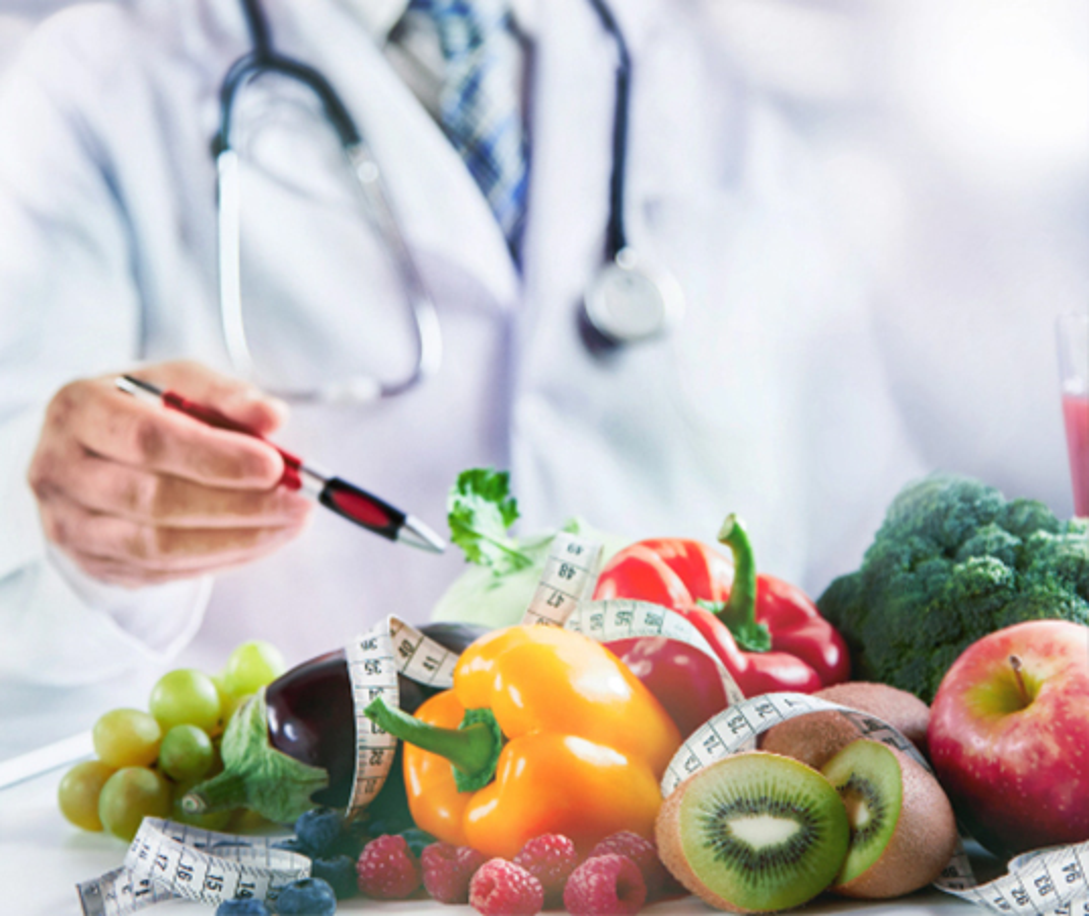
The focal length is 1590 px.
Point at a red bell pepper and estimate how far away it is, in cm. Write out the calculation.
Position in the image: (735, 611)
Endpoints: (625, 548), (848, 675)
Size in pixels = √((848 − 625)² + (675 − 548)²) = 257 px
True size ≈ 9.4 cm
Distance from the camera = focal length × true size / size in pixels = 1590 × 9.4 / 257 = 58.2 cm
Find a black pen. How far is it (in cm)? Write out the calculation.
Position in the image: (305, 477)
Endpoints: (122, 375), (443, 550)
Size in pixels = √((443 − 122)² + (550 − 375)²) = 366 px
True size ≈ 15.1 cm
Distance from the camera = focal length × true size / size in pixels = 1590 × 15.1 / 366 = 65.6 cm
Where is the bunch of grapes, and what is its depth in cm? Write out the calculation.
Position in the image: (165, 746)
Endpoints: (76, 825), (274, 647)
Size in pixels = √((274 − 76)² + (825 − 647)²) = 266 px
True size ≈ 9.1 cm
Distance from the camera = focal length × true size / size in pixels = 1590 × 9.1 / 266 = 54.4 cm
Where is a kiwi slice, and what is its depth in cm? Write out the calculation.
Position in the image: (753, 833)
Endpoints: (658, 835), (848, 831)
Size in pixels = √((848 − 658)² + (835 − 831)²) = 190 px
True size ≈ 5.2 cm
Distance from the camera = focal length × true size / size in pixels = 1590 × 5.2 / 190 = 43.5 cm
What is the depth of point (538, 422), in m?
0.756
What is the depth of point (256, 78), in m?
0.717
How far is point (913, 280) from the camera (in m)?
0.759
